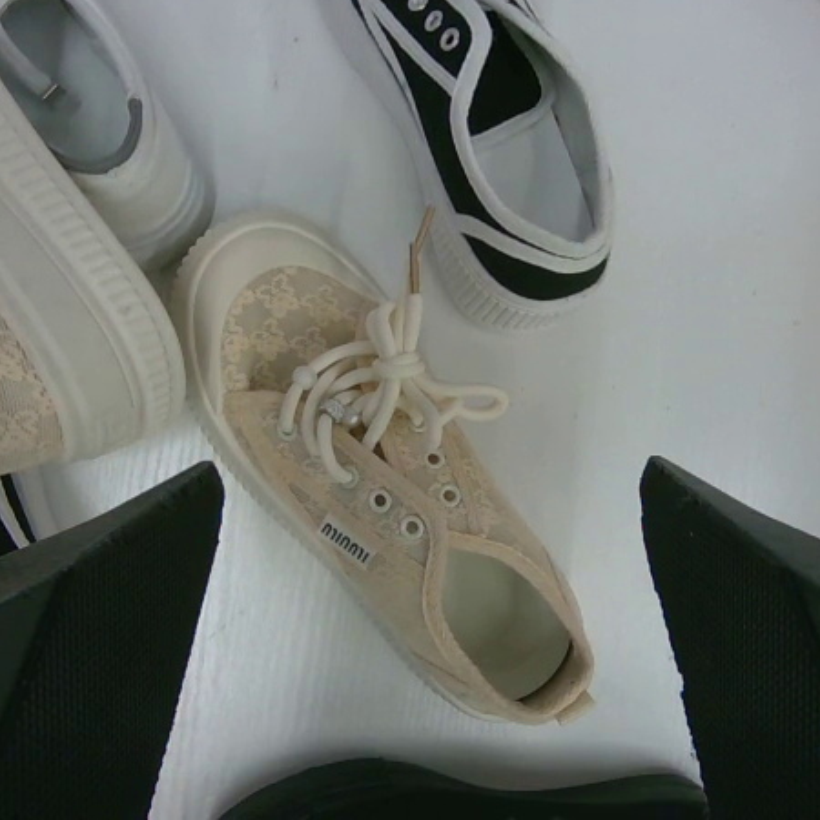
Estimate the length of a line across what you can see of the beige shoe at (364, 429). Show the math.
Physical span ~ 22.6 cm
Endpoints: (240, 221), (540, 723)
Span in the image = sqrt((540 - 240)**2 + (723 - 221)**2) = 585 px
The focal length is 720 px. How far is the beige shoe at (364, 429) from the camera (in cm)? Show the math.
Distance from the camera = focal length * physical span / span in the image = 720 * 22.6 / 585 = 27.8 cm
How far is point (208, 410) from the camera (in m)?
0.288
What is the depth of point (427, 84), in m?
0.281
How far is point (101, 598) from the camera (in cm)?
9.6
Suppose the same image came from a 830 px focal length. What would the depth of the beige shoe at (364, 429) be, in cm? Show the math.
Distance from the camera = focal length * physical span / span in the image = 830 * 22.6 / 585 = 32.1 cm
